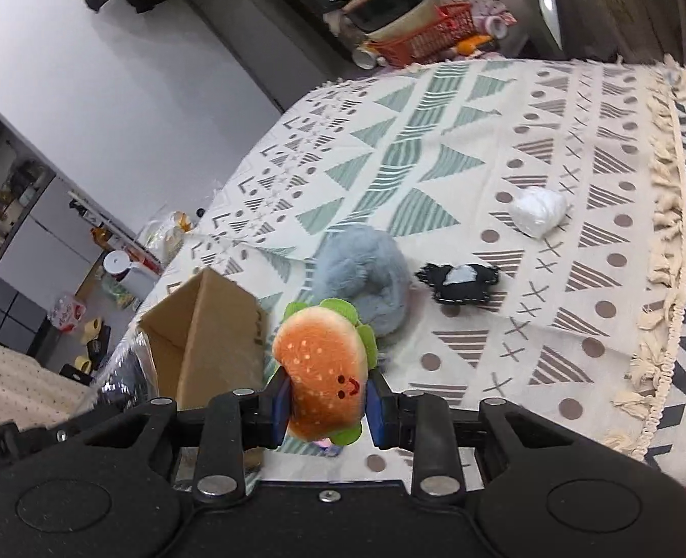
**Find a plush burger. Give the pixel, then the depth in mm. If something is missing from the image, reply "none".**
column 323, row 366, 125 millimetres

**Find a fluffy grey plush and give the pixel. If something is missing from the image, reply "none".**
column 364, row 274

